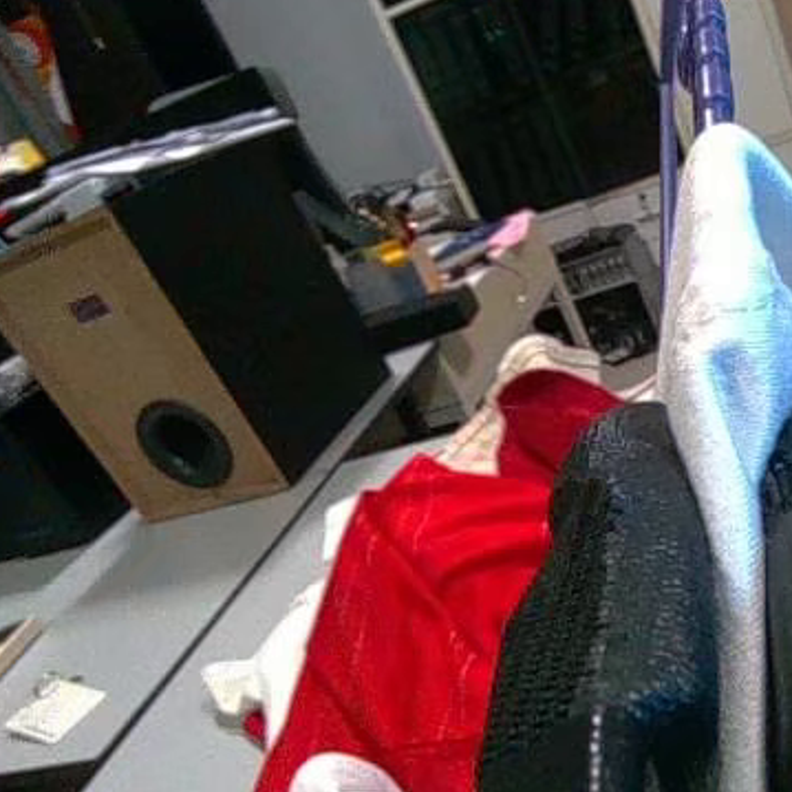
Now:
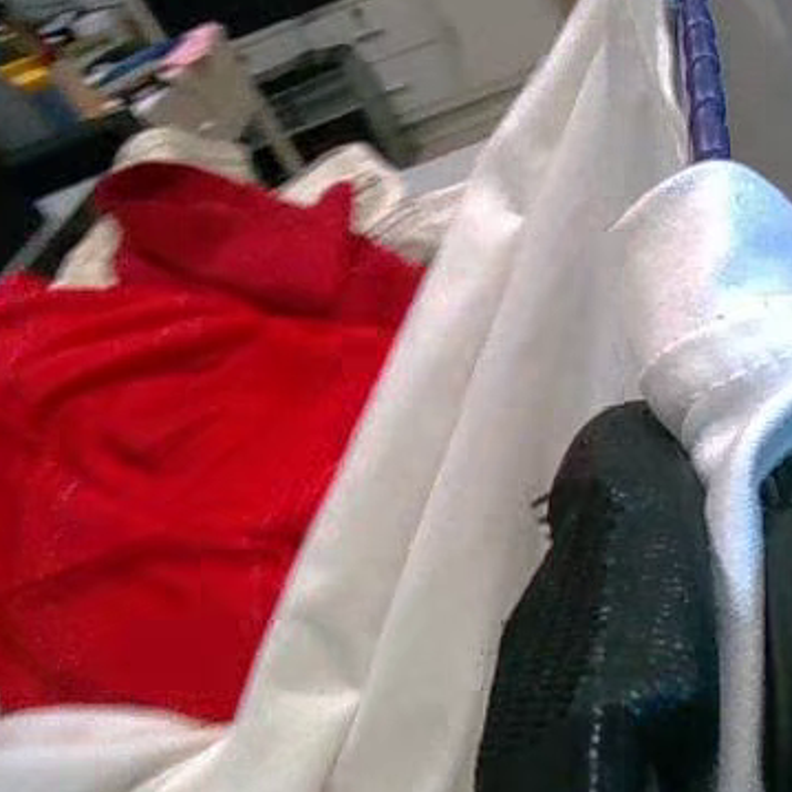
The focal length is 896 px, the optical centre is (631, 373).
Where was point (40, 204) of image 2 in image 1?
[389, 359]
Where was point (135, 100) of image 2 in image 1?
[466, 274]
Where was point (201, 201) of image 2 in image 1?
[569, 405]
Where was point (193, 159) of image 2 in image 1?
[562, 366]
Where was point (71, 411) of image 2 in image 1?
[467, 587]
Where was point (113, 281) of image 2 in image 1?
[500, 470]
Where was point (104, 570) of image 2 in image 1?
hidden
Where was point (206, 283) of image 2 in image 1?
hidden
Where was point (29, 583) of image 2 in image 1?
[431, 741]
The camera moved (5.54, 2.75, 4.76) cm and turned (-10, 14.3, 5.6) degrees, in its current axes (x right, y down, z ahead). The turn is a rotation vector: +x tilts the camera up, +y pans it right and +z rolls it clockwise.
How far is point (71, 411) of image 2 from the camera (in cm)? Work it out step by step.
Same point in image 1: (467, 587)
Lens distortion: small
Without the rotation = (467, 587) rotated by (10, -14.3, -5.6) degrees = (244, 463)
Parallax in x = 244 - 71 = 173 px
Pixels from centre = 244 - 631 = -387 px
Depth = (focal length · move right - pixels from centre · move ahead) / parallax = (896 · 5.54 - (-387) · 4.76) / 173 = (4963.84 - (-1842.12)) / 173 = 6805.96 / 173 = 39.3 cm
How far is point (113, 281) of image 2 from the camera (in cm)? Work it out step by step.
Same point in image 1: (500, 470)
Lens distortion: small
Without the rotation = (500, 470) rotated by (10, -14.3, -5.6) degrees = (262, 339)
Parallax in x = 262 - 113 = 149 px
Pixels from centre = 262 - 631 = -369 px
Depth = (focal length · move right - pixels from centre · move ahead) / parallax = (896 · 5.54 - (-369) · 4.76) / 149 = (4963.84 - (-1756.44)) / 149 = 6720.28 / 149 = 45.1 cm
